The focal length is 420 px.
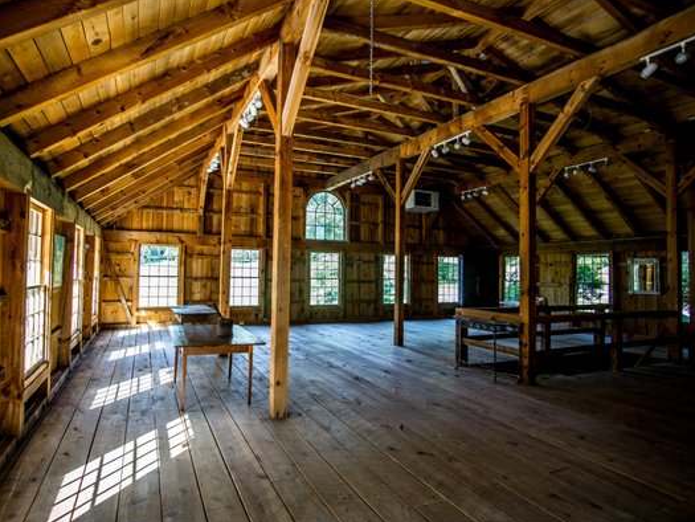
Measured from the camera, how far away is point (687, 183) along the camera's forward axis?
259 inches

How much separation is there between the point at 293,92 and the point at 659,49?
361cm

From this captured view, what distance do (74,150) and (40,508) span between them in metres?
3.25

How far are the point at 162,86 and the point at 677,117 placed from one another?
774 centimetres

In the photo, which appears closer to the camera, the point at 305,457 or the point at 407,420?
the point at 305,457

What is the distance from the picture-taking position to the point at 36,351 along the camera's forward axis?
4.02 meters

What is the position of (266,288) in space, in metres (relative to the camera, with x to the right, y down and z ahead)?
(-2.12, 0.71, 10.81)

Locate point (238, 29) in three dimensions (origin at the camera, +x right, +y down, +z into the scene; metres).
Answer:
(-0.97, -2.07, 3.68)

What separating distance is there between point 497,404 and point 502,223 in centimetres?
875

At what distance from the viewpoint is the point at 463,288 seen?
43.7 feet

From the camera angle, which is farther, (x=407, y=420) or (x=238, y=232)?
(x=238, y=232)

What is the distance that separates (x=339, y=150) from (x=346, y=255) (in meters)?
3.63

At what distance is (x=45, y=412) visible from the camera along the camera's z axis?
3787 mm

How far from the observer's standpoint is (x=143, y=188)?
7.69m

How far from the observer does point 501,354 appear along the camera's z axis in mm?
7336

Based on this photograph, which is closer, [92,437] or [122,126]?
[92,437]

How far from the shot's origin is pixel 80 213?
588cm

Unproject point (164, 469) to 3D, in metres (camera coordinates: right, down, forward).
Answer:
(-1.24, 1.41, 2.76)

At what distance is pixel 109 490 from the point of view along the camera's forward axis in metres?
2.47

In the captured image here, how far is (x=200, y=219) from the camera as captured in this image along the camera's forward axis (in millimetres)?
10067

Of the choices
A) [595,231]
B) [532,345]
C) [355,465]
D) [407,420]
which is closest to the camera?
[355,465]

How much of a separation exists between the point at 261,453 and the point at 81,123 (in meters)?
3.00

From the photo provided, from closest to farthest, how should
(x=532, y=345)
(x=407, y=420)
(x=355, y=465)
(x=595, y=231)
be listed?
(x=355, y=465) < (x=407, y=420) < (x=532, y=345) < (x=595, y=231)
